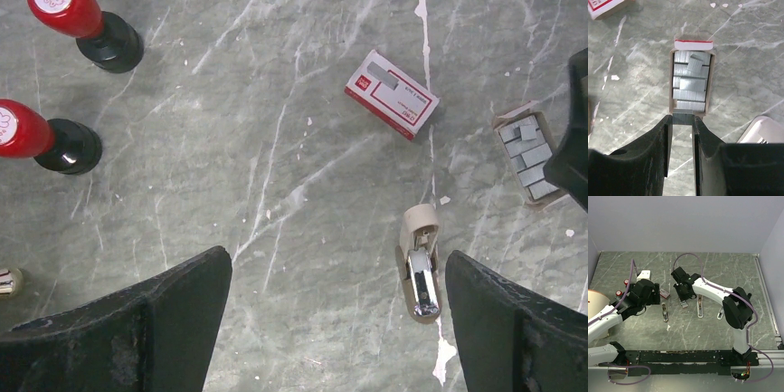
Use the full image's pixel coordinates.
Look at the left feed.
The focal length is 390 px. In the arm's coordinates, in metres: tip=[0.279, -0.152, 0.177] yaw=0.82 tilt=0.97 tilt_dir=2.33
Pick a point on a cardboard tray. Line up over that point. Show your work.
Cardboard tray: at (511, 118)
Spot straight below the gripper: (328, 248)
Offset right in the image ≈ 0.154 m
Offset up in the image ≈ 0.112 m
Image right, in the arm's axes = (cos(yaw), sin(yaw)) = (cos(0.82), sin(0.82)) = (0.682, 0.731)
Image up, in the arm's axes = (-sin(yaw), cos(yaw)) = (-0.731, 0.682)
Move = offset right × image right + offset up × image up = 0.154 × (0.682, 0.731) + 0.112 × (-0.731, 0.682) = (0.023, 0.189) m
New position = tip + move = (0.279, -0.152) + (0.023, 0.189) = (0.302, 0.037) m
Length of the move = √(0.023² + 0.189²) = 0.190 m
Lined up before the move (within 0.02 m)? 0.190 ≥ 0.02, so no
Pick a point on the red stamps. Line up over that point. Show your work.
Red stamps: at (17, 131)
Spot straight below the gripper: (328, 248)
Offset right in the image ≈ -0.191 m
Offset up in the image ≈ 0.071 m
Image right, in the arm's axes = (cos(yaw), sin(yaw)) = (cos(0.82), sin(0.82)) = (0.682, 0.731)
Image up, in the arm's axes = (-sin(yaw), cos(yaw)) = (-0.731, 0.682)
Move = offset right × image right + offset up × image up = -0.191 × (0.682, 0.731) + 0.071 × (-0.731, 0.682) = (-0.182, -0.091) m
New position = tip + move = (0.279, -0.152) + (-0.182, -0.091) = (0.097, -0.243) m
Length of the move = √((-0.182)² + (-0.091)²) = 0.203 m
Lined up before the move (within 0.02 m)? 0.203 ≥ 0.02, so no
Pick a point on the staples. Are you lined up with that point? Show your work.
Staples: at (529, 154)
Spot straight below the gripper: (328, 248)
Offset right in the image ≈ 0.169 m
Offset up in the image ≈ 0.081 m
Image right, in the arm's axes = (cos(yaw), sin(yaw)) = (cos(0.82), sin(0.82)) = (0.682, 0.731)
Image up, in the arm's axes = (-sin(yaw), cos(yaw)) = (-0.731, 0.682)
Move = offset right × image right + offset up × image up = 0.169 × (0.682, 0.731) + 0.081 × (-0.731, 0.682) = (0.056, 0.179) m
New position = tip + move = (0.279, -0.152) + (0.056, 0.179) = (0.335, 0.027) m
Length of the move = √(0.056² + 0.179²) = 0.188 m
Lined up (within 0.02 m)? 0.188 ≥ 0.02, so no
